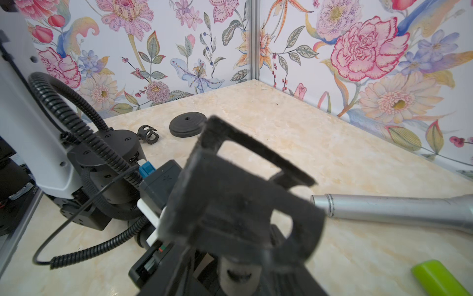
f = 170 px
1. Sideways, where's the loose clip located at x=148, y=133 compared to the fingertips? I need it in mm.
235 millimeters left.
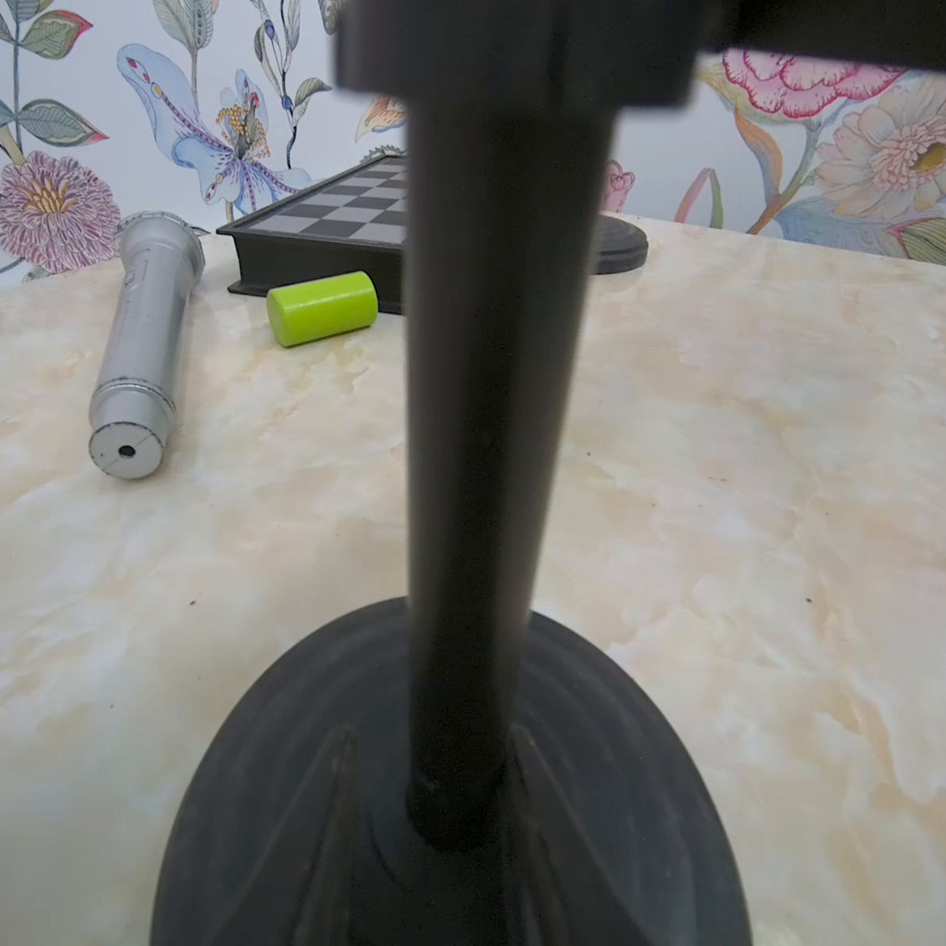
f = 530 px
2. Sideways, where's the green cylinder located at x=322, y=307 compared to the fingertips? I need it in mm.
61 millimeters left.
